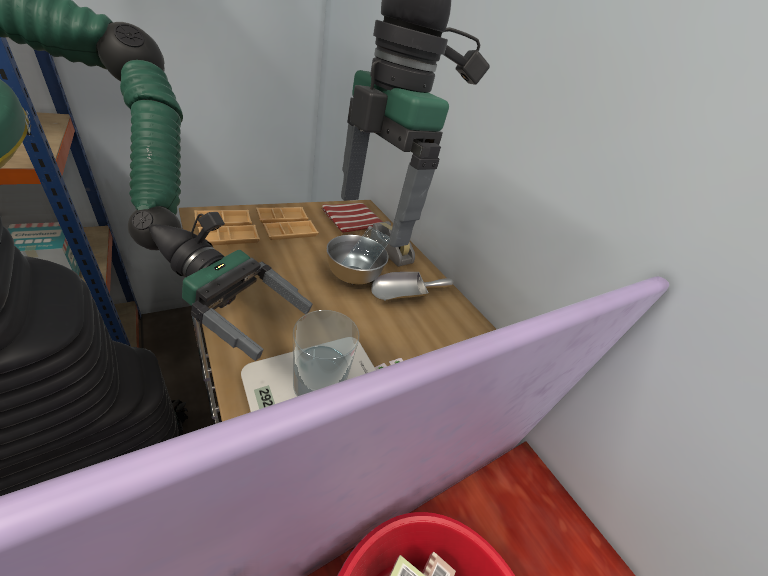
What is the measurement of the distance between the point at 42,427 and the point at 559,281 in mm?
1013

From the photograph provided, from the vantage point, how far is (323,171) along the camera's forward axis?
154.8 cm

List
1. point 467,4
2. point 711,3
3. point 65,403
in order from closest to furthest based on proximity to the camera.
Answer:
point 711,3 → point 65,403 → point 467,4

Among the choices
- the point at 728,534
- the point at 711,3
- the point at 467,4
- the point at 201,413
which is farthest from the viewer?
the point at 201,413

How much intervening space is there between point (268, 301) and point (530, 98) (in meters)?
0.66

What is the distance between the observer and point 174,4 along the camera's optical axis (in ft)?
3.51

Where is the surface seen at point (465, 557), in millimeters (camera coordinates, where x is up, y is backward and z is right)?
(-423, -521, 128)

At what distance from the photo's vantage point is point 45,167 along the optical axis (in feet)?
2.71

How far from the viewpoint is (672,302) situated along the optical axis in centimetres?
50.0

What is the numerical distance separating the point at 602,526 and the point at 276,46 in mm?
1741

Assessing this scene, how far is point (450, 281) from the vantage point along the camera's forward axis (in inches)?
33.49

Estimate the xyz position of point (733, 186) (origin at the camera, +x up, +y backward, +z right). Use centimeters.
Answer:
(13.0, -42.5, 44.8)

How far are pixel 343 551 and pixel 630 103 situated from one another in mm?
863

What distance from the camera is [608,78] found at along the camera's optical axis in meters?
0.52

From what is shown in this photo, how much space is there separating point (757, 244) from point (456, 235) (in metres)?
0.54

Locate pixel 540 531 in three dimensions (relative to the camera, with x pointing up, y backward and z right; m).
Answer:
(-0.469, -0.638, 0.301)

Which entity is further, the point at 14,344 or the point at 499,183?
the point at 499,183

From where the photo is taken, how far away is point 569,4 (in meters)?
0.55

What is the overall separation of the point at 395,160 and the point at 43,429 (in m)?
1.04

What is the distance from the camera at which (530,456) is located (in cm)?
75.4

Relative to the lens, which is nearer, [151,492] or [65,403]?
[151,492]

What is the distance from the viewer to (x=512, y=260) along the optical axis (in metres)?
0.73

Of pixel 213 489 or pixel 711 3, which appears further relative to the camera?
pixel 711 3
